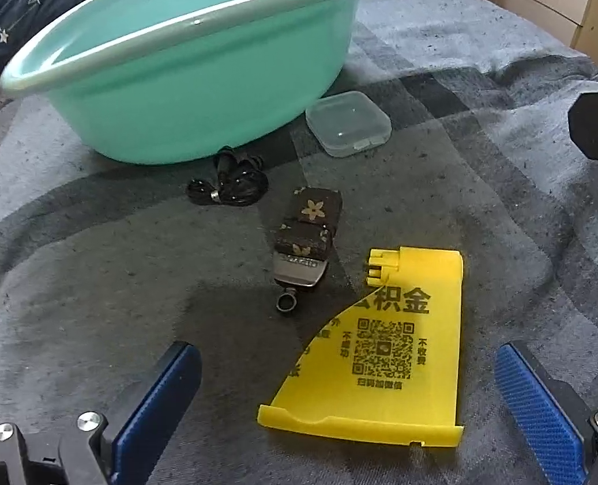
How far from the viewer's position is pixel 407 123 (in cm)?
19.7

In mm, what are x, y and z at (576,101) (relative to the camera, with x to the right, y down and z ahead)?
(72, -38, 67)

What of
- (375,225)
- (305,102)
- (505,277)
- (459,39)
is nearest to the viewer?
(505,277)

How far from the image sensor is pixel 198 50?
0.124m

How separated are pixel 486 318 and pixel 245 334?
3.76 inches

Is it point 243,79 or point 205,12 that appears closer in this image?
point 205,12

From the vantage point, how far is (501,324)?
121mm

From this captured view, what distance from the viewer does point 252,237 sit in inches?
6.35

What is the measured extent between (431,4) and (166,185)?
375 mm

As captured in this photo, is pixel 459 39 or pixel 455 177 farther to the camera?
pixel 459 39

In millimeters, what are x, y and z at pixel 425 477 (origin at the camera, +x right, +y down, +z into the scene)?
(38, 77, 91)

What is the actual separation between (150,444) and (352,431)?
2.39 inches

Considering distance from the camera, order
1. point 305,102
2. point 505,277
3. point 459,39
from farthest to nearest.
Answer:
point 459,39 → point 305,102 → point 505,277

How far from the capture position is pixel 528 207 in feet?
0.496

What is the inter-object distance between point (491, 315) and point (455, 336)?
0.024 metres

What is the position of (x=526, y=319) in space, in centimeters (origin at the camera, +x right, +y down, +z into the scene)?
(9.1, 3.2, 12.0)

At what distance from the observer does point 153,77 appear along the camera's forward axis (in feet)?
0.429

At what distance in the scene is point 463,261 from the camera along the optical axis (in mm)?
141

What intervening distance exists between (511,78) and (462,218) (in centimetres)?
17.3

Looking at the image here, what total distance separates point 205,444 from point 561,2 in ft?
3.857

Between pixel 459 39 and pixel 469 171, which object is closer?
pixel 469 171

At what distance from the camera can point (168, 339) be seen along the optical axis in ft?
0.445

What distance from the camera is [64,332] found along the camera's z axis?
14.0 centimetres
